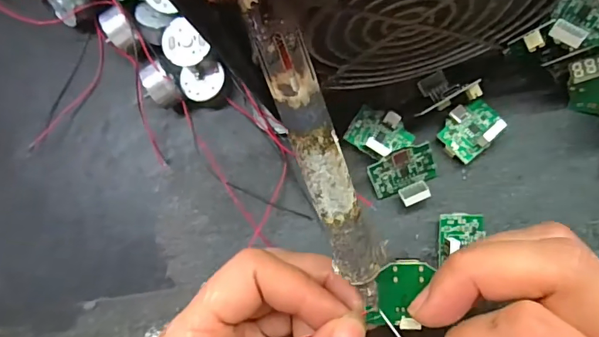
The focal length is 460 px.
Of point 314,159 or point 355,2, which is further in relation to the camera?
point 355,2

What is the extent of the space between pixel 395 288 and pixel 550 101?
13.4 centimetres

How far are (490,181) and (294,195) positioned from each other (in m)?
0.096

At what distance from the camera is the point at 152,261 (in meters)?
0.239

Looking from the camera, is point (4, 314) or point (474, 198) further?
point (4, 314)

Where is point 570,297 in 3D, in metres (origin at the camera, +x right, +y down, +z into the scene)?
(0.076, 0.036, 0.125)

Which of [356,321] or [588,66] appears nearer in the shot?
[356,321]

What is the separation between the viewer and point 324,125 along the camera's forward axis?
117 millimetres

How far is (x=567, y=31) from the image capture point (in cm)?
17.9

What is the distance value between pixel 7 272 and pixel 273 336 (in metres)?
0.163

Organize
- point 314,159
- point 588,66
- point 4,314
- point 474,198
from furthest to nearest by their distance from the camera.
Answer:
point 4,314 > point 474,198 > point 588,66 > point 314,159

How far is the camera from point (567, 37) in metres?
0.180

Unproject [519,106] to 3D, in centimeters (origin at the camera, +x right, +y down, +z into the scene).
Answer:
(10.9, -3.1, 22.3)

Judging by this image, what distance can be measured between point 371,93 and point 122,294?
0.163 meters

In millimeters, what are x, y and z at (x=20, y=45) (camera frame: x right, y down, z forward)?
(-169, -75, 284)

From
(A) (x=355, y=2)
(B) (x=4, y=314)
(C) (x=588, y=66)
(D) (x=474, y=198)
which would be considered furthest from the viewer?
(B) (x=4, y=314)

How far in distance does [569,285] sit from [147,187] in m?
0.198

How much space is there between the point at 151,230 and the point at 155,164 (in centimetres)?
3.5

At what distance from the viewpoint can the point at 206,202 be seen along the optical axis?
238 mm

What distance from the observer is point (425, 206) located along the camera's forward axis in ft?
0.725

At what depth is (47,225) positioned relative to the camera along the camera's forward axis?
9.87 inches

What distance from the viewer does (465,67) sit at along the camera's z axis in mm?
228

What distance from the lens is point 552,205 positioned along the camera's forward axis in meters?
0.213
